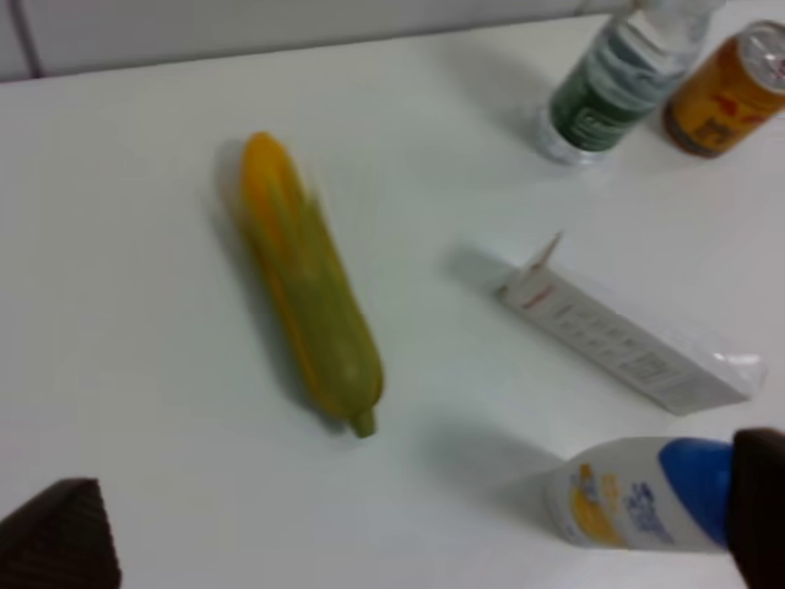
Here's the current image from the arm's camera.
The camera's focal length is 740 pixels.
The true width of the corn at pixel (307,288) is 0.04m.
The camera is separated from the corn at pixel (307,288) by 0.39m.
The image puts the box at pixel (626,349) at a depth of 0.44m.
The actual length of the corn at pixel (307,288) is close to 0.18m.
